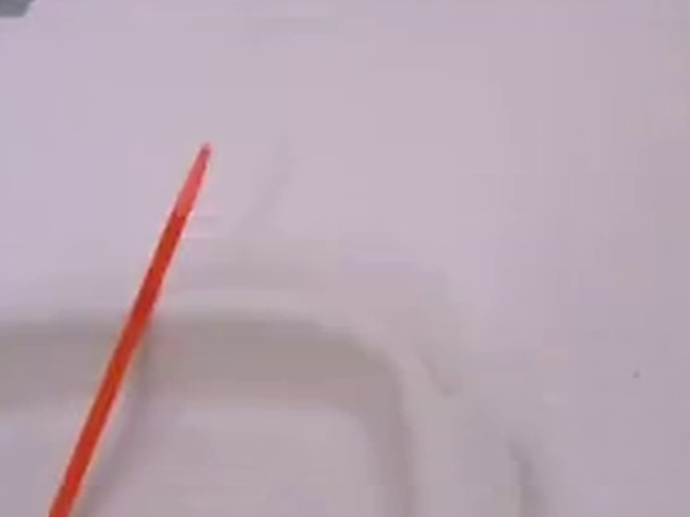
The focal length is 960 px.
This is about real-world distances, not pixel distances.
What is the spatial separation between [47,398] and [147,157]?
13.1 cm

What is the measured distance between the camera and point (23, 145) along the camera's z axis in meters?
0.45

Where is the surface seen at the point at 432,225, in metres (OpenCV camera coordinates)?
(0.036, -0.013, 0.384)

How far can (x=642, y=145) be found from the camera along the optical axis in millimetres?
402

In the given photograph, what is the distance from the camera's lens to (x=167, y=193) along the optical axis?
1.355 ft

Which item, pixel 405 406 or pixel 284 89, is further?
pixel 284 89

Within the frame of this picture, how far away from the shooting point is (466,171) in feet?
1.32

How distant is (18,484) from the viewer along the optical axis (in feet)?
1.07

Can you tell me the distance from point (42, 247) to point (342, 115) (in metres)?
0.14

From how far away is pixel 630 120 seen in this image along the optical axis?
0.41 m

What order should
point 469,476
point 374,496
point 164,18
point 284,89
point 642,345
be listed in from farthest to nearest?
point 164,18 → point 284,89 → point 642,345 → point 374,496 → point 469,476

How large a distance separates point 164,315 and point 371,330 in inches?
2.74

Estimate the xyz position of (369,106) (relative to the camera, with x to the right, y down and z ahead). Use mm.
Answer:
(12, -69, 439)

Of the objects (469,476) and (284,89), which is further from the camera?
(284,89)

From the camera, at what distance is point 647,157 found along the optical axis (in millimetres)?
397

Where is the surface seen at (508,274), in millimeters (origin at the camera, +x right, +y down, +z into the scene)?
(63, 6, 362)

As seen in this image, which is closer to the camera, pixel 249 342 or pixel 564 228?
pixel 249 342

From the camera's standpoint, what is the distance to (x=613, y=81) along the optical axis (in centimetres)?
43.3

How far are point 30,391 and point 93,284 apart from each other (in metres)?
0.06

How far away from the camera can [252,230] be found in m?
0.39

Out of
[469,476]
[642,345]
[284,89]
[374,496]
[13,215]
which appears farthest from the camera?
[284,89]

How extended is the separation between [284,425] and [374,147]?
0.14m
